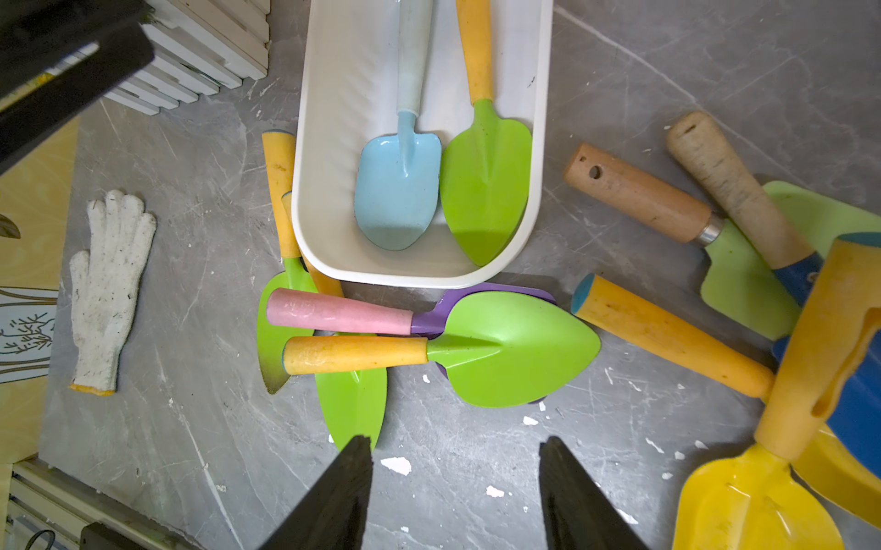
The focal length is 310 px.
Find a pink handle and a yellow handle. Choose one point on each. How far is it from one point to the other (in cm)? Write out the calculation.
Pink handle: at (301, 310), depth: about 21.7 cm
Yellow handle: at (313, 354), depth: about 21.5 cm
Offset across the image: about 3.0 cm
Depth offset = 21.7 - 21.5 = 0.2 cm
Distance = sqrt(offset across the image^2 + depth offset^2) = sqrt(3.0^2 + 0.2^2) = 3.0 cm
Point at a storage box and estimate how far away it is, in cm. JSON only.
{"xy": [350, 71], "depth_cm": 24.0}
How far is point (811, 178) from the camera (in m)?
0.17
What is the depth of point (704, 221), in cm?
16.9
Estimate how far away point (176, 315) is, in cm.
34.5
